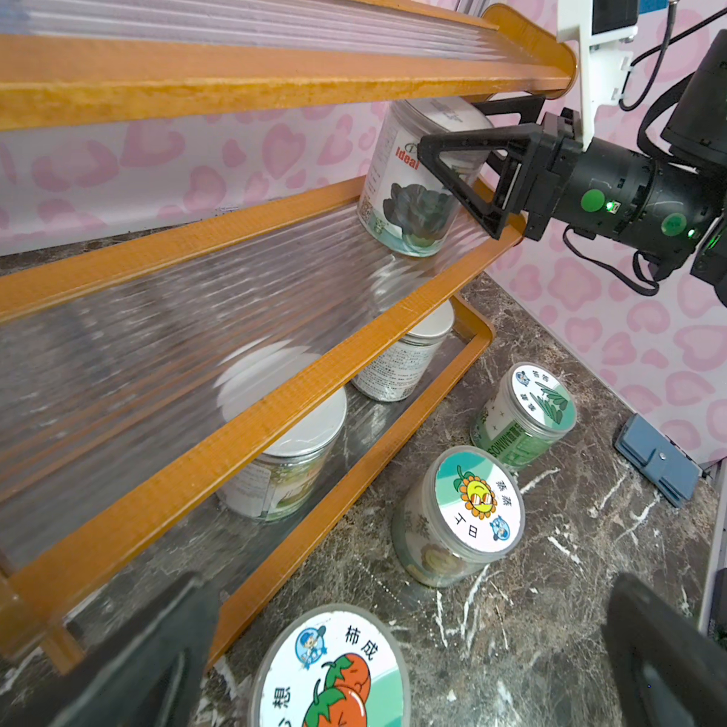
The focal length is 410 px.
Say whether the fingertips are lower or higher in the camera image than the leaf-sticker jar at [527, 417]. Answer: lower
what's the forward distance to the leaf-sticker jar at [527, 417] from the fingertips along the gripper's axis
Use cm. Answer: approximately 27 cm
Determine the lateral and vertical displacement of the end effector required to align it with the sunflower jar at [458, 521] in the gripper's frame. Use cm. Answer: right 4 cm; down 14 cm
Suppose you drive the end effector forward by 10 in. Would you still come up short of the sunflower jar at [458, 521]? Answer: no
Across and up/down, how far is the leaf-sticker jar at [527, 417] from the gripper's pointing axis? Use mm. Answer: right 117 mm; down 137 mm
